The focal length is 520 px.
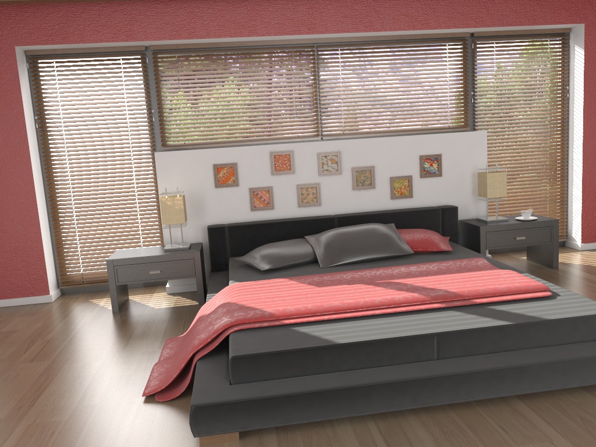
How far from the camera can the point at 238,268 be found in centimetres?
381

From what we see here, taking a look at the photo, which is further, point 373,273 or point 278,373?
point 373,273

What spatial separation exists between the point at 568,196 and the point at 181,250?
3.78m

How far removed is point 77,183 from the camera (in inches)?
176

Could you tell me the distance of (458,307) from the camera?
263 centimetres

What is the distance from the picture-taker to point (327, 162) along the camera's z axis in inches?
175

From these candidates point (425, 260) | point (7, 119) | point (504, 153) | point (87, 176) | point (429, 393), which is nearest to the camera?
point (429, 393)

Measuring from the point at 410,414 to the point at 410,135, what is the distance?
314 centimetres

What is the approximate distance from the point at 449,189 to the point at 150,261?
2648 mm

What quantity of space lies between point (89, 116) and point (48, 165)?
0.55 metres

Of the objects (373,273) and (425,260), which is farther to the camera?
(425,260)

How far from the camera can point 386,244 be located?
378cm

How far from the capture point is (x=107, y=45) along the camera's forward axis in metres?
4.27

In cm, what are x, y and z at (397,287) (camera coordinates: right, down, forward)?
(56, 36, 288)

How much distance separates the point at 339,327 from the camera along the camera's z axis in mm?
2451

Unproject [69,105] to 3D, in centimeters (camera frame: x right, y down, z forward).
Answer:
(-193, -100, 436)

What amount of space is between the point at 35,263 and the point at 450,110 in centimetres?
392

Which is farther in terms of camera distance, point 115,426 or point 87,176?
point 87,176

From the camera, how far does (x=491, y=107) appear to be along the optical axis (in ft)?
16.2

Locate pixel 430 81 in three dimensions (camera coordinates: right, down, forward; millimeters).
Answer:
(1224, -1305, 4752)

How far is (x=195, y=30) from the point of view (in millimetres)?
4255

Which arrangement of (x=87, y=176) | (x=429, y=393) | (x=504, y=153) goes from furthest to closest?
(x=504, y=153) → (x=87, y=176) → (x=429, y=393)

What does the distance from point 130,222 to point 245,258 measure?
136cm
